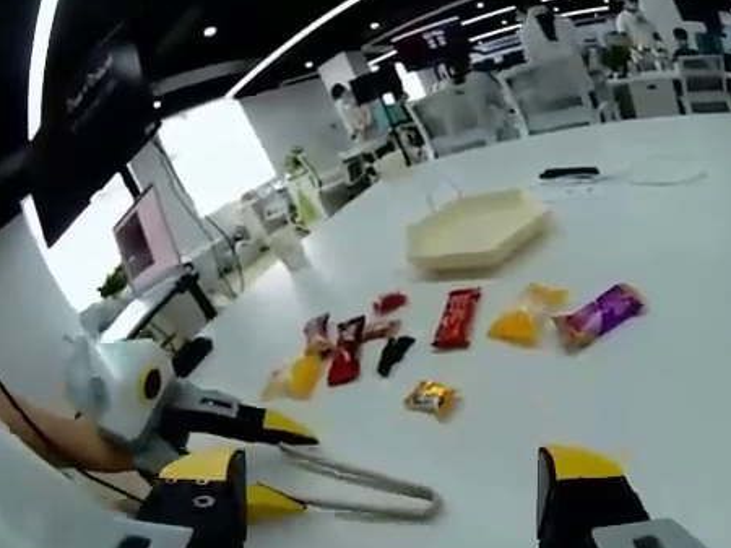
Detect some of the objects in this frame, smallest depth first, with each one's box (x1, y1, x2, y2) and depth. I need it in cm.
purple candy bar: [552, 285, 645, 351]; 24.1 cm
yellow candy packet: [404, 381, 456, 421]; 25.2 cm
yellow candy packet: [487, 283, 569, 348]; 27.7 cm
red candy packet: [432, 288, 481, 350]; 31.6 cm
red candy packet: [328, 315, 366, 387]; 33.8 cm
yellow candy packet: [262, 353, 323, 400]; 33.9 cm
red candy packet: [374, 291, 408, 315]; 40.7 cm
beige tray: [406, 190, 551, 272]; 48.4 cm
computer monitor: [114, 185, 182, 294]; 75.6 cm
white office chair: [502, 55, 601, 137]; 144.8 cm
white office chair: [406, 88, 495, 158]; 196.8 cm

